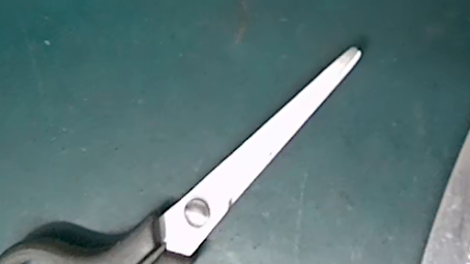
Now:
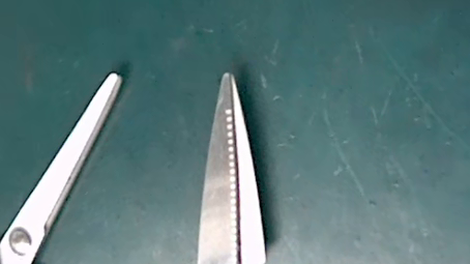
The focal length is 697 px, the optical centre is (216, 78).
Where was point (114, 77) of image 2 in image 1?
[354, 51]
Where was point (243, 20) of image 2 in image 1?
out of view
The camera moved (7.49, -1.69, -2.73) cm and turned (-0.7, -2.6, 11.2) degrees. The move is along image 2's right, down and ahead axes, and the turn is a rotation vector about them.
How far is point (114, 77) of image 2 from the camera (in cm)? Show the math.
In image 1: (354, 51)
Lens distortion: small
With the camera's turn undone = (354, 51) rotated by (0.7, 2.6, -11.2) degrees = (378, 13)
Parallax in x = 378 - 114 = 264 px
Pixels from centre = 378 - 216 = 162 px
Depth = (focal length * move right - pixels from centre * move ahead) / parallax = (697 * 7.49 - 162 * (-2.73)) / 264 = (5220.53 - (-442.26)) / 264 = 5662.79 / 264 = 21.4 cm
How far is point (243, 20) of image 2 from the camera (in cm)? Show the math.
In image 1: out of view, so can't triangulate
Depth by eye: about 20.5 cm
